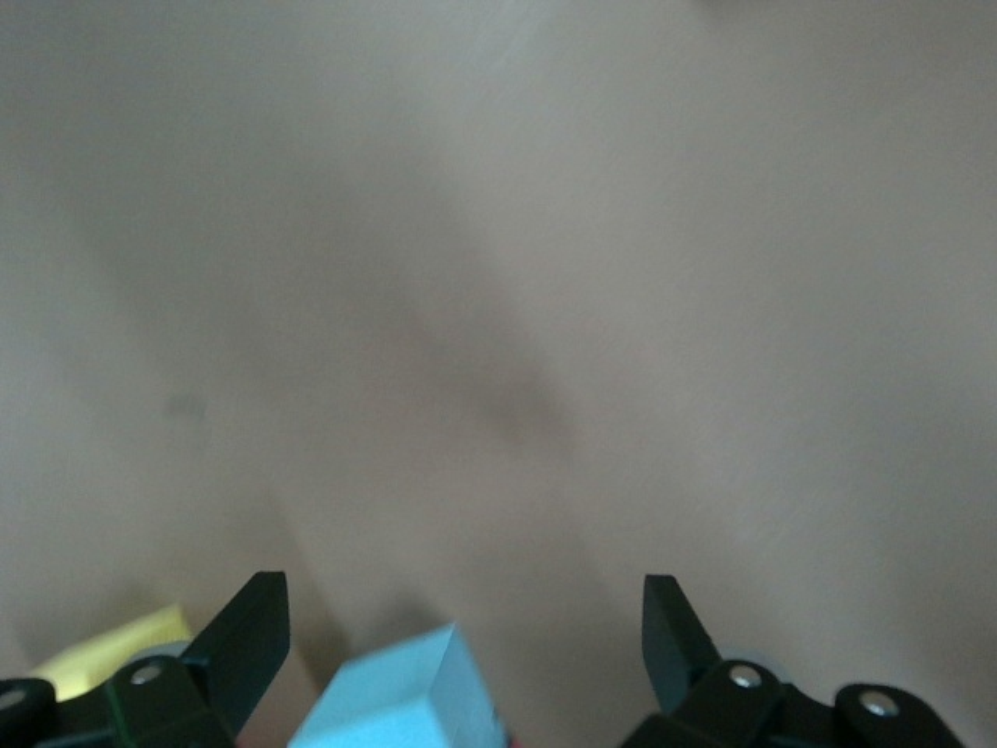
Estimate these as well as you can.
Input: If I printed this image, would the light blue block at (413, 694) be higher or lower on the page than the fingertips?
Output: lower
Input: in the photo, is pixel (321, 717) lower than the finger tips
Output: yes
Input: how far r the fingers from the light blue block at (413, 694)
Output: 0.080 m
